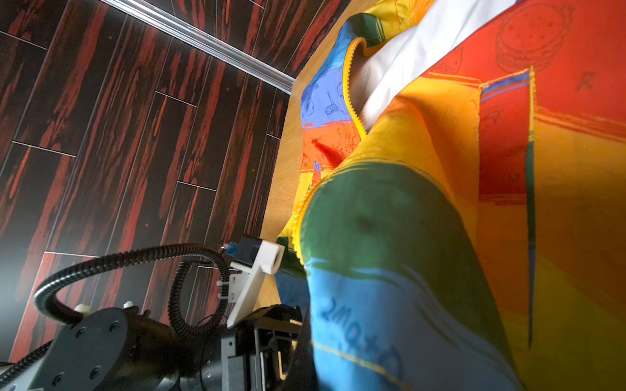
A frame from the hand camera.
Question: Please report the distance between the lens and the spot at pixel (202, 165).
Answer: Looking through the camera, the spot at pixel (202, 165) is about 700 mm away.

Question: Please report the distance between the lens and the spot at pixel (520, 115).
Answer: Looking through the camera, the spot at pixel (520, 115) is about 113 mm away.

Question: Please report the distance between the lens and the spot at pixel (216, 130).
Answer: Looking through the camera, the spot at pixel (216, 130) is about 721 mm away.

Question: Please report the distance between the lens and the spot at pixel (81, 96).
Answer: Looking through the camera, the spot at pixel (81, 96) is about 576 mm away.

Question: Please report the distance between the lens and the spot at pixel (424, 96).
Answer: Looking through the camera, the spot at pixel (424, 96) is about 156 mm away.

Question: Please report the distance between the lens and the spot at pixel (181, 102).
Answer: Looking through the camera, the spot at pixel (181, 102) is about 678 mm away.

